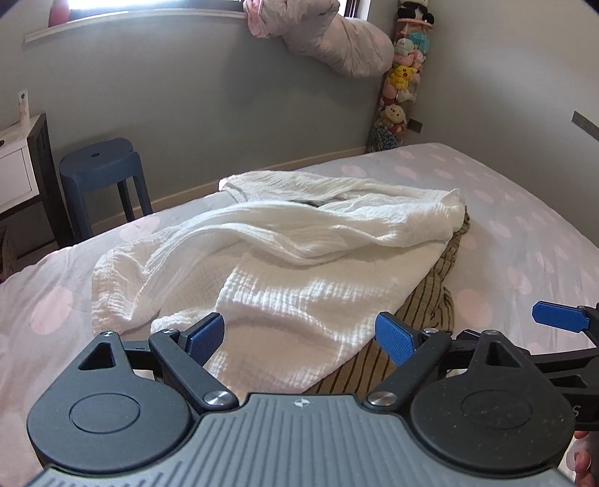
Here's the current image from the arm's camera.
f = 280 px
- which farther the spot at pixel column 273, row 230 or the spot at pixel column 507, row 368: The spot at pixel column 273, row 230.
- which farther the spot at pixel column 463, row 342 or the spot at pixel column 195, row 213: The spot at pixel column 195, row 213.
- which farther the spot at pixel column 94, row 346 or the spot at pixel column 273, row 217: The spot at pixel column 273, row 217.
- the spot at pixel column 230, row 140 camera depth: 1245 mm.
- range the spot at pixel column 273, row 217 to the spot at pixel column 463, row 342: 232 mm.
- real distance the spot at pixel column 195, row 213 to the spot at pixel column 273, row 230: 208 mm.
- true distance the spot at pixel column 94, row 346 to the spot at pixel column 507, row 368: 135 mm.
